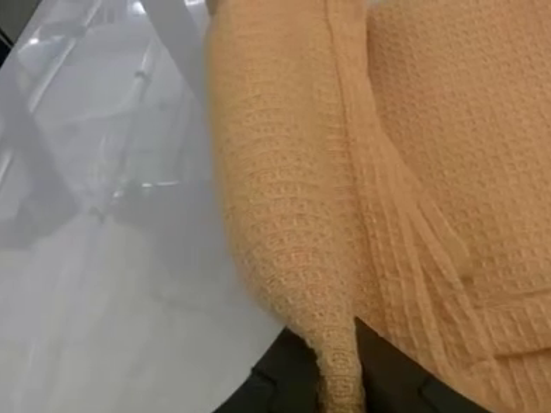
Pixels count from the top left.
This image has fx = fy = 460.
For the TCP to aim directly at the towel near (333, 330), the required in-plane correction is 0.2 centimetres left and 1.1 centimetres up.
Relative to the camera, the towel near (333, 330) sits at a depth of 8.8 centimetres.
